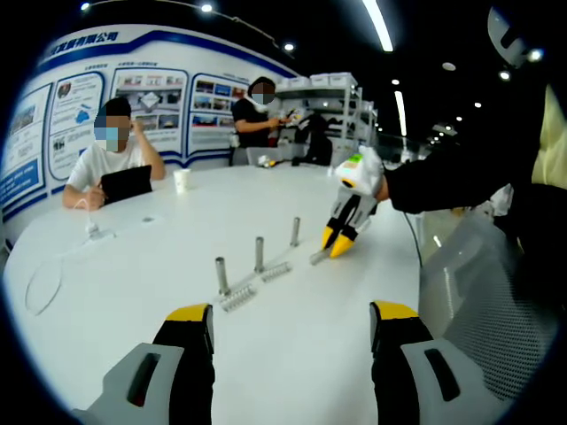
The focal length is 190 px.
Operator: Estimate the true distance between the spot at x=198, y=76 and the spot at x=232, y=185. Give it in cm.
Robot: Roughly 203.2 centimetres.
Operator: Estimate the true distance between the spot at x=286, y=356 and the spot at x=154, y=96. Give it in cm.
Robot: Roughly 239.6 centimetres.
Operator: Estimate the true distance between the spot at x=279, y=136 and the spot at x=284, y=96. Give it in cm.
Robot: Roughly 73.7 centimetres.
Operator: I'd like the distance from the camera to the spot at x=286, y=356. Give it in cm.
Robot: Roughly 15.8 centimetres.
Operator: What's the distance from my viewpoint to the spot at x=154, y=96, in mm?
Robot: Roughly 1339 millimetres.
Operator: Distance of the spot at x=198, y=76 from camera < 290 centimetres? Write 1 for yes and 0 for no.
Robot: 1
